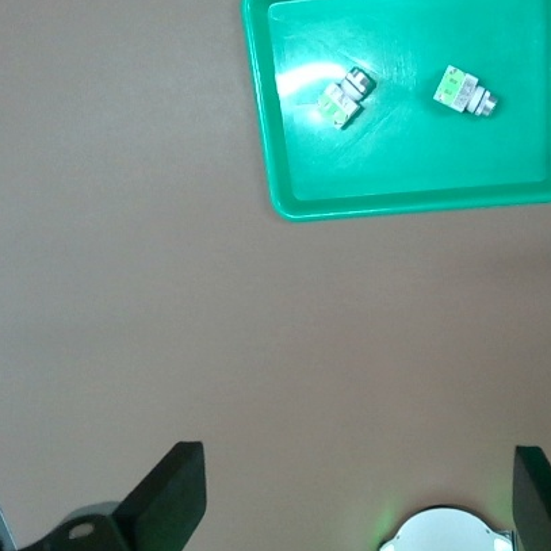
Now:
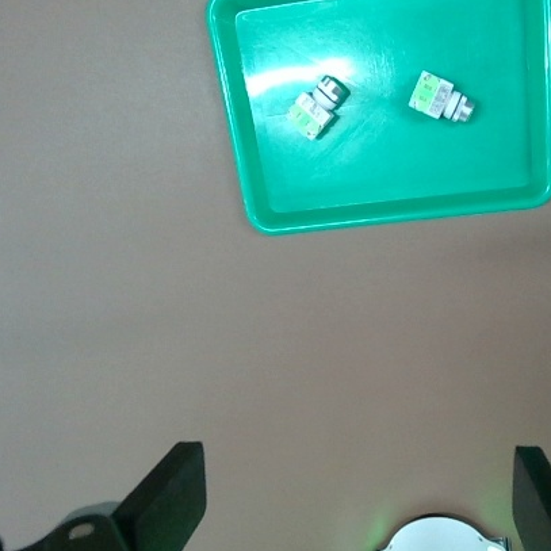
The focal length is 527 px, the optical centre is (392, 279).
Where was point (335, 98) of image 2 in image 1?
[362, 89]
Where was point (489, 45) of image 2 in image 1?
[513, 43]
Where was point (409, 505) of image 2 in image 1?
[417, 496]
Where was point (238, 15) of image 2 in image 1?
[272, 6]
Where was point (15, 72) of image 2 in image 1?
[51, 55]
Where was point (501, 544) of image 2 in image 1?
[507, 537]
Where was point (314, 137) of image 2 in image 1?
[340, 127]
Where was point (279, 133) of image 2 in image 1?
[306, 122]
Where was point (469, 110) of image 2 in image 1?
[492, 104]
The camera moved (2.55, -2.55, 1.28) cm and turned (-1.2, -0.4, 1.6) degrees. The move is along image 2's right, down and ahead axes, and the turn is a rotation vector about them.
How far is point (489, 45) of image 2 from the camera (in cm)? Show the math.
In image 1: (513, 43)
Lens distortion: small
With the camera's turn undone = (513, 43) rotated by (1.2, 0.4, -1.6) degrees = (511, 26)
Disparity in x = 511 - 489 = 22 px
Pixels from centre = 511 - 392 = 119 px
Depth = (focal length × move right - pixels from centre × move ahead) / disparity = (527 × 2.55 - 119 × 1.28) / 22 = (1343.85 - 152.32) / 22 = 1191.53 / 22 = 54.2 cm
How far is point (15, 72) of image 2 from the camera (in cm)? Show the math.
In image 1: (51, 55)
Lens distortion: small
With the camera's turn undone = (51, 55) rotated by (1.2, 0.4, -1.6) degrees = (47, 53)
Disparity in x = 47 - 15 = 32 px
Pixels from centre = 47 - 392 = -345 px
Depth = (focal length × move right - pixels from centre × move ahead) / disparity = (527 × 2.55 - (-345) × 1.28) / 32 = (1343.85 - (-441.6)) / 32 = 1785.45 / 32 = 55.8 cm
